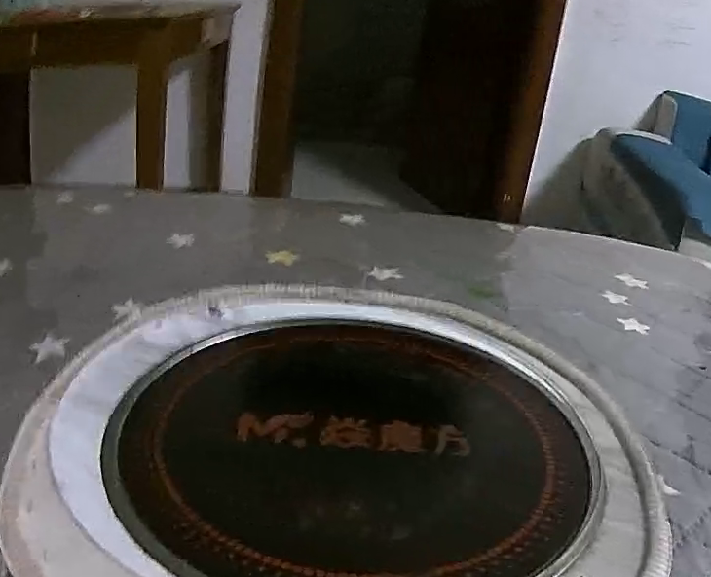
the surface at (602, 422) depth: 14.5 inches
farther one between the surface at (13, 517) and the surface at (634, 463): the surface at (634, 463)
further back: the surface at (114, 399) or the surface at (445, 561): the surface at (114, 399)
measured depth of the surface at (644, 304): 20.6 inches
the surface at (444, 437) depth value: 13.5 inches
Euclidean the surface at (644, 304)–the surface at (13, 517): 17.8 inches
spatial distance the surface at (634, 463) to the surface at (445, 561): 5.0 inches
